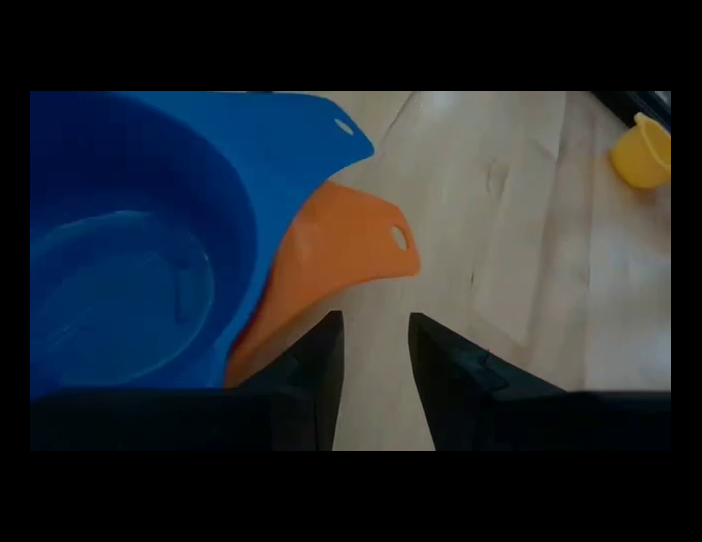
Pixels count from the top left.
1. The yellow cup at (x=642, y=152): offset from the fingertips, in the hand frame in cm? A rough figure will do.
right: 26 centimeters, then up: 6 centimeters, then forward: 23 centimeters
